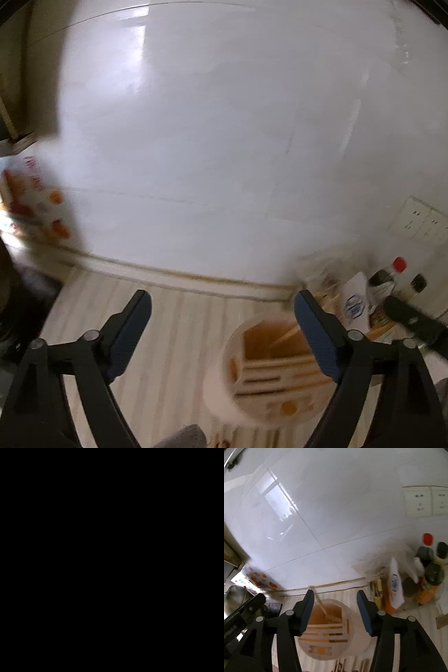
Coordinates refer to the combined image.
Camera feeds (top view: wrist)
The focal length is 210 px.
Euclidean distance the pale striped worktop at <165, 330> to pixel <151, 73>: 449 mm
farther of pixel <138, 74> and the pale striped worktop at <165, 330>: the pale striped worktop at <165, 330>
sensor-to-pixel <194, 143> distance: 271 mm
camera depth of pixel <402, 236>: 345 mm
farther one between pixel <351, 189> and pixel <267, 304>: pixel <267, 304>
measured depth of pixel <389, 239>: 353 mm
